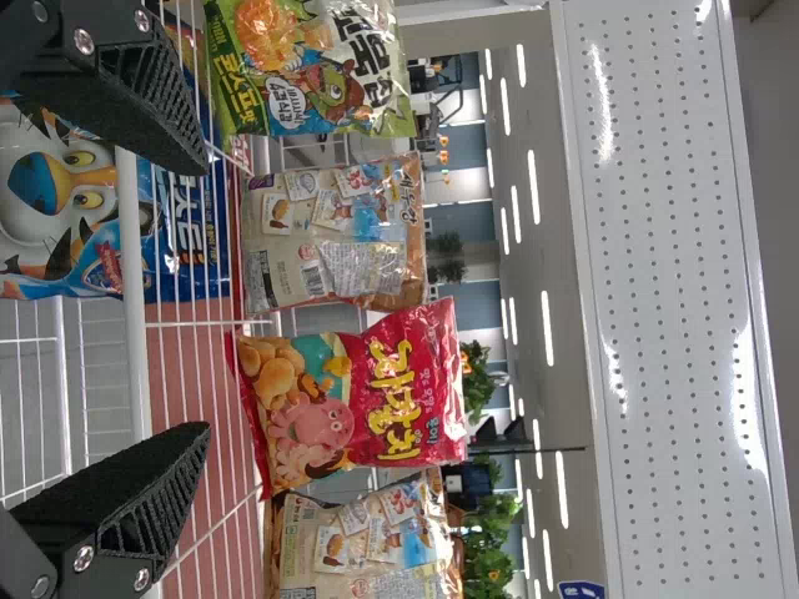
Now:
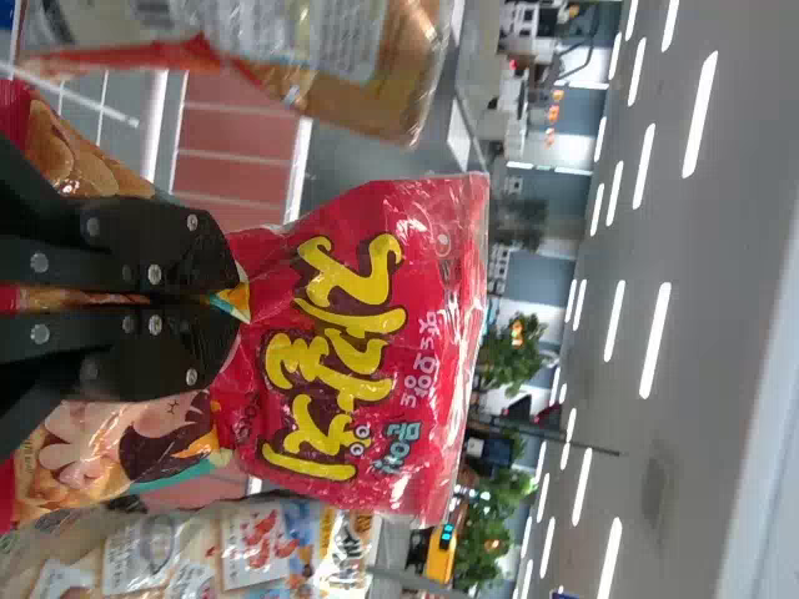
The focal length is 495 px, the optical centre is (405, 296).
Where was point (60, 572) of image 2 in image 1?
[326, 530]
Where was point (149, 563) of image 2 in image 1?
[359, 519]
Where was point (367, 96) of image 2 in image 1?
[404, 298]
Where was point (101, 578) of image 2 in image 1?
[343, 528]
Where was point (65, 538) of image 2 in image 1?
[320, 519]
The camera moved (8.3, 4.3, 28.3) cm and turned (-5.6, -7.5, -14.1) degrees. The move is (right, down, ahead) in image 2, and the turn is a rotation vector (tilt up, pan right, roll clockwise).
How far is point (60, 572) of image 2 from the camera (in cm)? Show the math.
In image 1: (326, 530)
Lens distortion: small
Corrected for the turn = (326, 530) rotated by (5.6, 7.5, 14.1) degrees = (347, 453)
Disparity in x = 347 - 60 = 287 px
Pixels from centre = 347 - 405 = -58 px
Depth = (focal length × move right - pixels from centre × move ahead) / disparity = (495 × 8.3 - (-58) × 28.3) / 287 = (4108.5 - (-1641.4)) / 287 = 5749.9 / 287 = 20.0 cm
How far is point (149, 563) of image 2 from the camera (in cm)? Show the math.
In image 1: (359, 519)
Lens distortion: small
Corrected for the turn = (359, 519) rotated by (5.6, 7.5, 14.1) degrees = (379, 452)
Disparity in x = 379 - 149 = 230 px
Pixels from centre = 379 - 405 = -26 px
Depth = (focal length × move right - pixels from centre × move ahead) / disparity = (495 × 8.3 - (-26) × 28.3) / 230 = (4108.5 - (-735.8)) / 230 = 4844.3 / 230 = 21.1 cm
